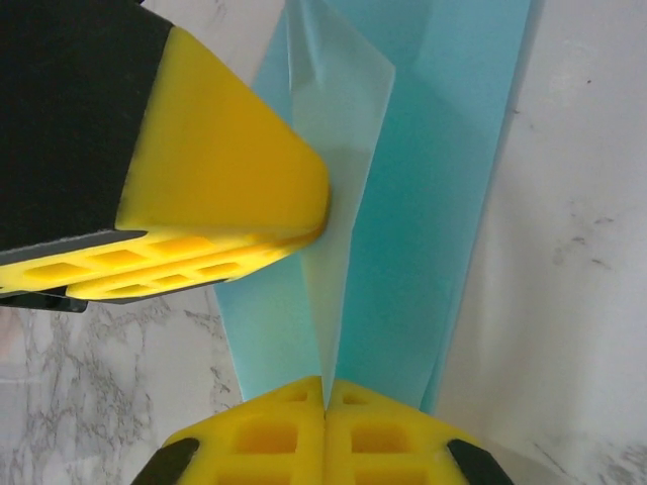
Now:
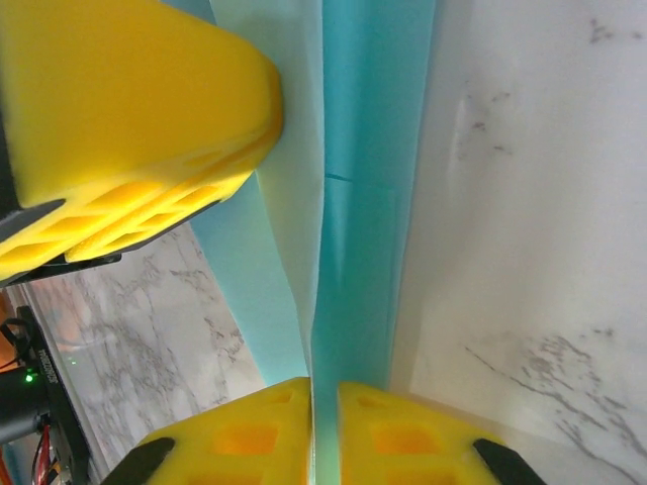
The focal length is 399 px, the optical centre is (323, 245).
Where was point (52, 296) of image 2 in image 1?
[4, 312]
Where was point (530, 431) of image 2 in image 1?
out of view
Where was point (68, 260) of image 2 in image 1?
moved
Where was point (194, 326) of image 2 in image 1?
[194, 375]
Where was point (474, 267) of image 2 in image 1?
[556, 362]
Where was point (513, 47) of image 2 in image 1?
[619, 186]
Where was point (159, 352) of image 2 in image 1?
[132, 396]
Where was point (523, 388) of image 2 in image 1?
out of view
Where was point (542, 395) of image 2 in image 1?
out of view
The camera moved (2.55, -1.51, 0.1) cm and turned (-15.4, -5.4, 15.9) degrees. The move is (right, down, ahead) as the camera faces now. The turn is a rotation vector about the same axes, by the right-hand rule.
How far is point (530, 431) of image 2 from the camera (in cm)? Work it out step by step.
Same point in image 1: out of view, so can't triangulate
Depth ≈ 6.7 cm
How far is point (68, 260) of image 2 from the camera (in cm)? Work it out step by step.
Same point in image 1: it moved, so can't triangulate
Depth ≈ 8.6 cm
